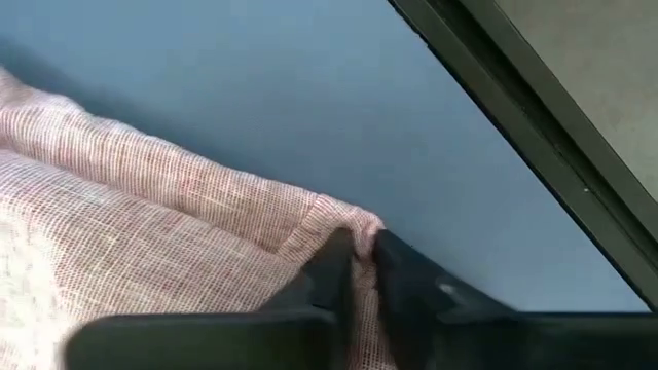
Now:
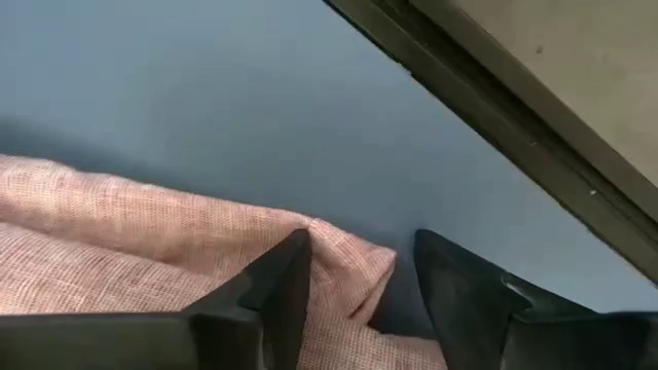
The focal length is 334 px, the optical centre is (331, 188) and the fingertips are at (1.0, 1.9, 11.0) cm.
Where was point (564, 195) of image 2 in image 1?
[561, 190]
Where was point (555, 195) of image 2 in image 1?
[552, 188]
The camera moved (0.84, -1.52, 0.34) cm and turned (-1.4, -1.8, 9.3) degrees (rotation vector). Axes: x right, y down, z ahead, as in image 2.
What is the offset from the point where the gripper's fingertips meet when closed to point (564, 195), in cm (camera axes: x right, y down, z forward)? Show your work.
Same point in image 1: (561, 190)
Lens distortion: small
Without the rotation = (561, 190) rotated by (1.4, 1.8, -9.3) degrees = (574, 143)
Shift in y = 143 - 195 = -52 px
Pixels from centre = 143 - 188 = -45 px
Depth = (focal length × move down - pixels from centre × move ahead) / shift = (334 × (-1.52) - (-45) × 0.34) / (-52) = (-507.68 - (-15.3)) / (-52) = -492.38 / (-52) = 9.5 cm
Right of the camera = (x - centre x) × depth / focal length = (564 - 331) × 9.5 / 334 = 6.6 cm
Down from the camera = (y - centre y) × depth / focal length = (195 - 188) × 9.5 / 334 = 0.2 cm
Offset = (right, down, depth) - fingertips = (6.6, 0.2, 9.5) - (1.0, 1.9, 11.0) = (5.6, -1.7, -1.5) cm
Between the fingers? no
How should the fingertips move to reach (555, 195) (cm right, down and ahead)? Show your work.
Same point in image 1: (552, 188)
Lens distortion: small
Without the rotation = (552, 188) rotated by (1.4, 1.8, -9.3) degrees = (564, 142)
Shift in y = 142 - 195 = -53 px
Pixels from centre = 142 - 188 = -46 px
Depth = (focal length × move down - pixels from centre × move ahead) / shift = (334 × (-1.52) - (-46) × 0.34) / (-53) = (-507.68 - (-15.64)) / (-53) = -492.04 / (-53) = 9.3 cm
Right of the camera = (x - centre x) × depth / focal length = (555 - 331) × 9.3 / 334 = 6.2 cm
Down from the camera = (y - centre y) × depth / focal length = (195 - 188) × 9.3 / 334 = 0.2 cm
Offset = (right, down, depth) - fingertips = (6.2, 0.2, 9.3) - (1.0, 1.9, 11.0) = (5.2, -1.7, -1.7) cm
Between the fingers? no
